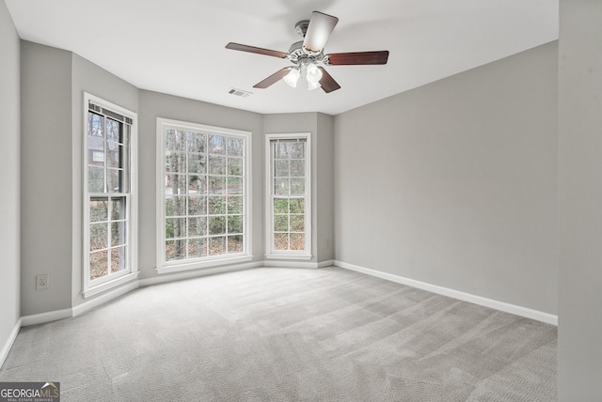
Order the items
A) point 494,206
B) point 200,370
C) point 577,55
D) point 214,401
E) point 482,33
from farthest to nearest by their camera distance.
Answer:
point 494,206 → point 482,33 → point 200,370 → point 214,401 → point 577,55

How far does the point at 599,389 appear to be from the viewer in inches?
50.8

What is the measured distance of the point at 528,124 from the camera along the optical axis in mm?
2816

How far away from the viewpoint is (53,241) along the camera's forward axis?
281 centimetres

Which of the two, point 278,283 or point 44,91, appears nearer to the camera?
point 44,91

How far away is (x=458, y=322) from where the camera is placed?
9.09 feet

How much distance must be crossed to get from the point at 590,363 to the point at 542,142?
2145mm

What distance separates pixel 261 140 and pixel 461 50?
3.15 m

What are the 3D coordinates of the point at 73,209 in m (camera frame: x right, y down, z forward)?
(-2.29, 0.09, 2.92)

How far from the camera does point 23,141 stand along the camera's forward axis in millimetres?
2678

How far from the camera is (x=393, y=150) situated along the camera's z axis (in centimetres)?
411

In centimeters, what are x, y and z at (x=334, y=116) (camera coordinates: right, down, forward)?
(59, -149, 512)

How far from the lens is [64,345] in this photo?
2.36 meters

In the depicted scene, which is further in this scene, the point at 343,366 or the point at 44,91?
the point at 44,91

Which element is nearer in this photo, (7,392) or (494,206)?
(7,392)

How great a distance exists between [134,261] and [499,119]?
4626 mm

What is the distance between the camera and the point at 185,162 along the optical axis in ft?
14.1

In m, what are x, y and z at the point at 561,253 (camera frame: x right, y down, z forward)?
(1.27, 0.25, 1.41)

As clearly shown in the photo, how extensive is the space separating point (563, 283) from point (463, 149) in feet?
7.39

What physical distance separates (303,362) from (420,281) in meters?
2.29

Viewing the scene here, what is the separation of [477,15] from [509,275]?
246 centimetres

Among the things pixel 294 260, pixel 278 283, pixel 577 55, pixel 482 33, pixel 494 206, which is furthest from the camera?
pixel 294 260

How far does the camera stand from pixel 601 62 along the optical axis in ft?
4.15
